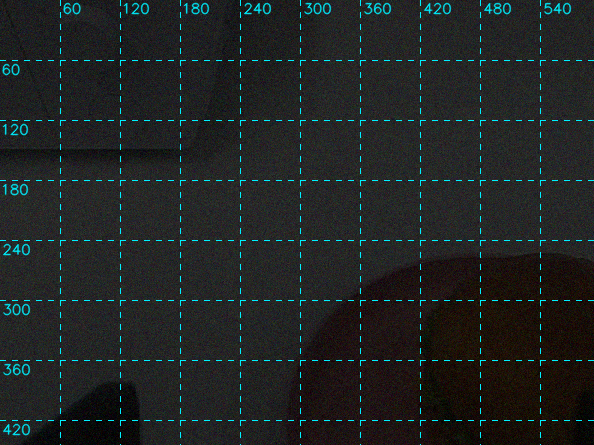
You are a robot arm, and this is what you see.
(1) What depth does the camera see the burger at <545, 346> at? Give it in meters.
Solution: 0.315 m
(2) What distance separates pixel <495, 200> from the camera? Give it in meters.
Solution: 0.516 m
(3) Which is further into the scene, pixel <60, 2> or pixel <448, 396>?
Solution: pixel <60, 2>
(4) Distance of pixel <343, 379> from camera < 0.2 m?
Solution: nope
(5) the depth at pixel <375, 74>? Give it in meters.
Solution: 0.623 m
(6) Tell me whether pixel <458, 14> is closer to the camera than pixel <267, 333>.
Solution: nope
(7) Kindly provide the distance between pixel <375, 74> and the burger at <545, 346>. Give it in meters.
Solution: 0.341 m
